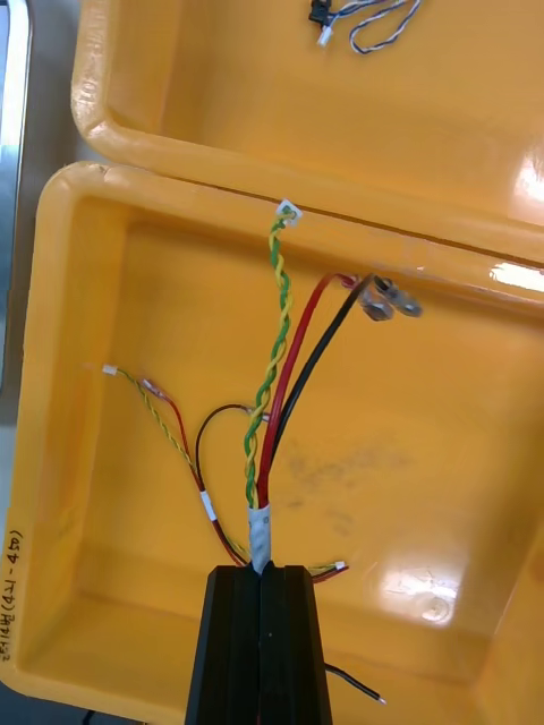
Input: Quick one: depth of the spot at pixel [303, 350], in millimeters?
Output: 274mm.
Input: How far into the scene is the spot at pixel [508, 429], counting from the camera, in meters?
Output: 0.279m.
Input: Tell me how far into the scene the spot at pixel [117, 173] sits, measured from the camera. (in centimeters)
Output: 19.5cm.
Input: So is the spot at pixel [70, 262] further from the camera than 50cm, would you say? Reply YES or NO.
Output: NO.
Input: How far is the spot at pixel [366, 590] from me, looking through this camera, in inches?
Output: 12.2in.
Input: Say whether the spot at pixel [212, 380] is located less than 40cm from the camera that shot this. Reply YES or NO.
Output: YES.
